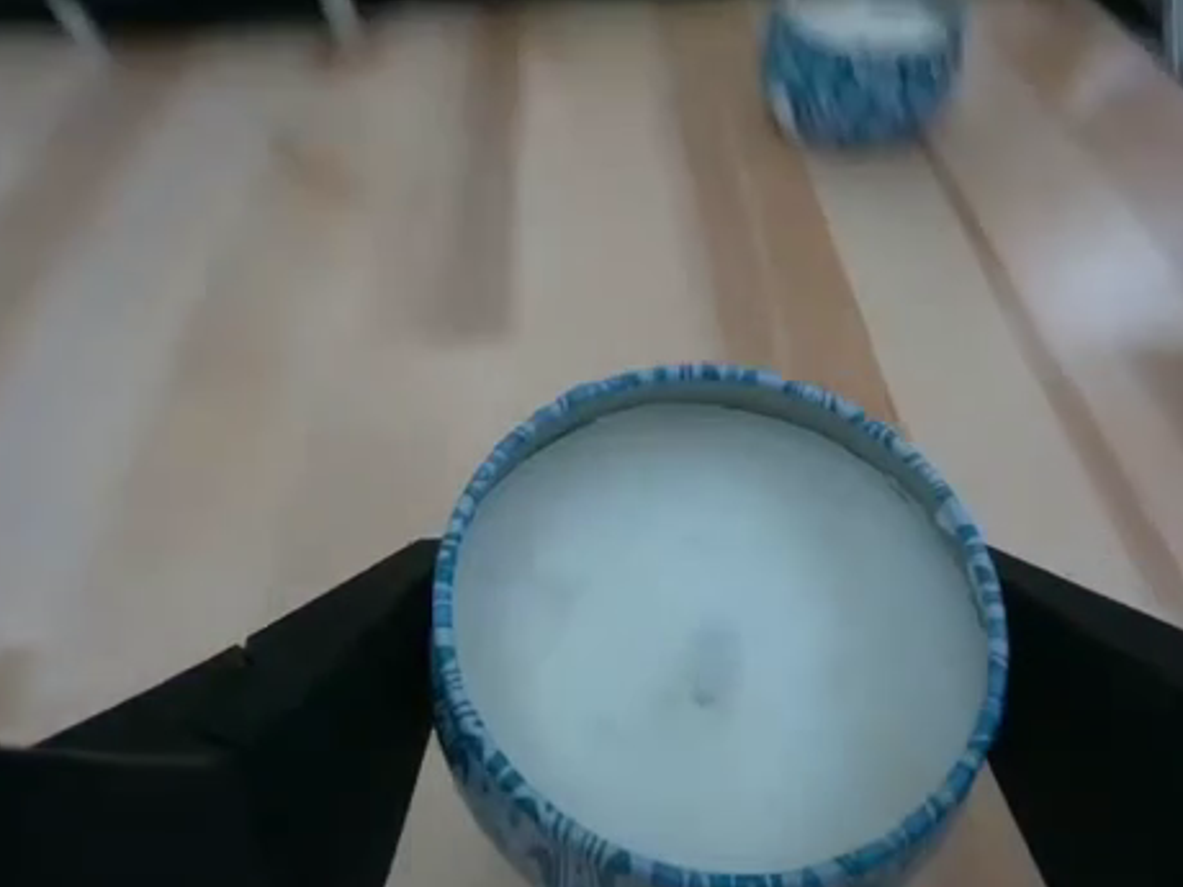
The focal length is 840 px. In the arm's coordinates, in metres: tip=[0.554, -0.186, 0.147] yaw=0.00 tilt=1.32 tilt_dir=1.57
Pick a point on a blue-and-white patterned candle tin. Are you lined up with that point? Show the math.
Blue-and-white patterned candle tin: at (713, 623)
Spot straight below the gripper: (700, 584)
Offset right in the image ≈ 0.000 m
Offset up in the image ≈ -0.015 m
Image right, in the arm's axes = (cos(yaw), sin(yaw)) = (cos(0.00), sin(0.00)) = (1.000, 0.000)
Image up, in the arm's axes = (-sin(yaw), cos(yaw)) = (0.000, 1.000)
Move = offset right × image right + offset up × image up = 0.000 × (1.000, 0.000) + (-0.015) × (0.000, 1.000) = (0.000, -0.015) m
Goal = tip + move = (0.554, -0.186) + (0.000, -0.015) = (0.554, -0.201) m
Length of the move = √(0.000² + (-0.015)²) = 0.015 m
Lined up (within 0.02 m)? 0.015 < 0.02, so yes
